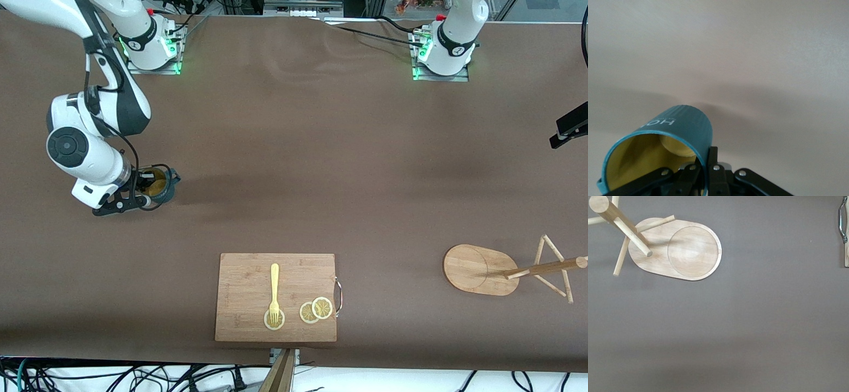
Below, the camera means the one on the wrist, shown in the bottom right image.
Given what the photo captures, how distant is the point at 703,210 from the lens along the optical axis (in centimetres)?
61.9

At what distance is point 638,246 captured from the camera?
34.8 centimetres

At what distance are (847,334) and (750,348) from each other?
0.257 metres

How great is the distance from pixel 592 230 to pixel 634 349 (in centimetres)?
29.5

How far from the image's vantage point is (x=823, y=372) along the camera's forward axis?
66.0 centimetres

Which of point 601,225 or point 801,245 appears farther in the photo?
point 801,245

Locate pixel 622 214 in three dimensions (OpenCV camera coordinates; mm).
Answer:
(-144, -119, 385)

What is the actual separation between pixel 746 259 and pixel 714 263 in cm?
8.0

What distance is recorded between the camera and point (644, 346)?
24.13 inches

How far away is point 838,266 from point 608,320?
23.00 inches

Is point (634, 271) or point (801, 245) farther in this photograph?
point (801, 245)

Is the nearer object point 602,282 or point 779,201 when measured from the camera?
point 602,282

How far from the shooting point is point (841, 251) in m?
0.657

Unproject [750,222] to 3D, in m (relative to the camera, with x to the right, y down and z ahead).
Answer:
(0.078, -0.173, 0.632)

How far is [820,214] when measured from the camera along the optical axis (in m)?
0.649

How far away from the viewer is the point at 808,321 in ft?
2.141

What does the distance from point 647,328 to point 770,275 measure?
1.072 ft

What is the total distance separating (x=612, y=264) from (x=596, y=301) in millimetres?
96

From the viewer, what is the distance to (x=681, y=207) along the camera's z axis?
2.014 ft

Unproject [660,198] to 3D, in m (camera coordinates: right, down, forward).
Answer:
(-0.138, -0.224, 0.608)

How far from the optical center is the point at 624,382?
0.610m
